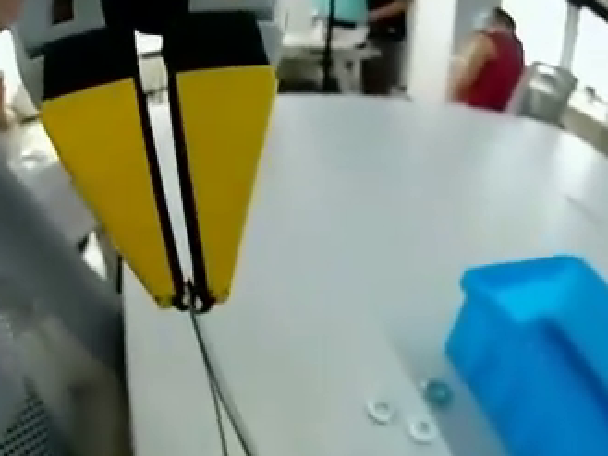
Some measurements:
please estimate depth for the blue container at [581, 403]
1. 18.1 cm
2. 11.3 cm
-> 1
Find the distance between the washers at [422, 427] and the camera.
1. 16.9 cm
2. 8.0 cm
-> 1
I'm wondering how far the washers at [422, 427] is from the blue container at [581, 403].
1. 21.6 cm
2. 6.4 cm
3. 39.7 cm
4. 11.7 cm
-> 4
